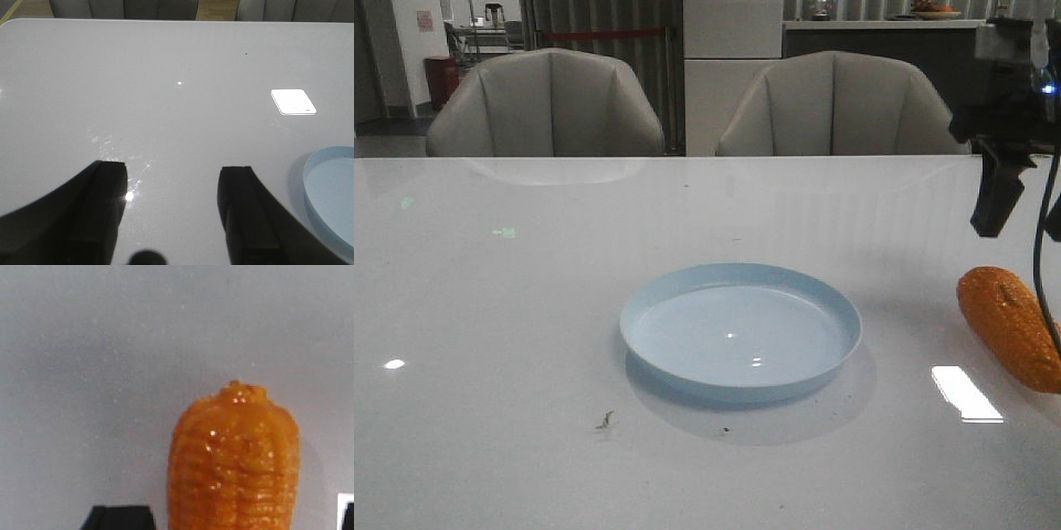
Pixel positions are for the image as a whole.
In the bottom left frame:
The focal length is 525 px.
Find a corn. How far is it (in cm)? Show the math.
Location: (232, 478)
Opposite edges: (169, 524), (290, 526)
Size in the image = sqrt((290 - 169)**2 + (526 - 524)**2) = 121 px
Physical size ~ 3.9 cm
Distance = focal length * physical size / size in the image = 525 * 3.9 / 121 = 16.9 cm
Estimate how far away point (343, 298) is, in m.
0.198
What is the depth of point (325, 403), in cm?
20.1
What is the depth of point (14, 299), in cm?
20.9
